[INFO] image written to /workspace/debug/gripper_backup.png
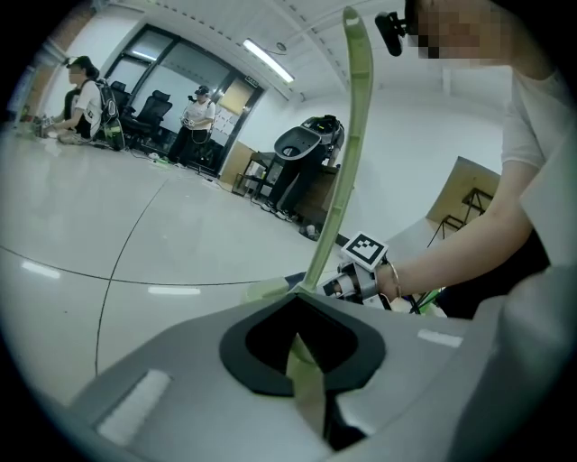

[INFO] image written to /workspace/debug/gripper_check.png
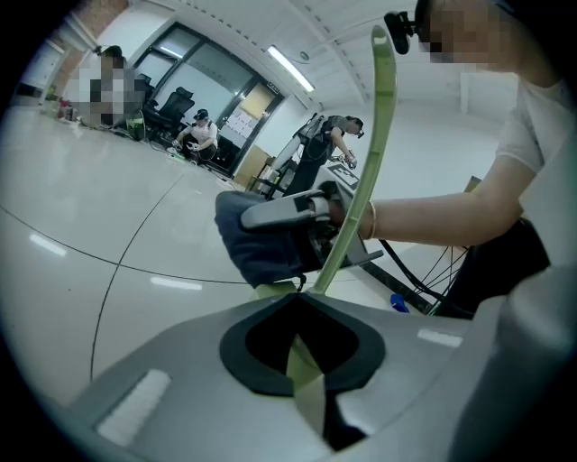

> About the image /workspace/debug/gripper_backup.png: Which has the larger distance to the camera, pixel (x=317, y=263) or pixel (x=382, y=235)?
pixel (x=382, y=235)
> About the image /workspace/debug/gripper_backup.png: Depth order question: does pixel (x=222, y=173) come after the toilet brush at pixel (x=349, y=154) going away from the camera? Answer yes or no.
yes
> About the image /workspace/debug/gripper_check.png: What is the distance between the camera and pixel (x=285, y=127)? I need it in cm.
291 centimetres
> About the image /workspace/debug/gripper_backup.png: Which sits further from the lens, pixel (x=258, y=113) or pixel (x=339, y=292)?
pixel (x=258, y=113)
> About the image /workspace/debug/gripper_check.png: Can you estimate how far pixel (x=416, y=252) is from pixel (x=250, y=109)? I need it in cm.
404 centimetres
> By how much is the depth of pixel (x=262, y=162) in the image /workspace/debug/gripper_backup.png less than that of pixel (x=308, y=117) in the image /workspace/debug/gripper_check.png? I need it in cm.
44 centimetres
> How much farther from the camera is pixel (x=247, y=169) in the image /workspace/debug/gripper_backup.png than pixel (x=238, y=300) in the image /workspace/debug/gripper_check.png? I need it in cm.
243 centimetres
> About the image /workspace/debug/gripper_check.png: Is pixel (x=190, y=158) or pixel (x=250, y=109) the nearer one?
pixel (x=190, y=158)
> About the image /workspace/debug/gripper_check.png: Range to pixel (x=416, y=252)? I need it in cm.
107 centimetres
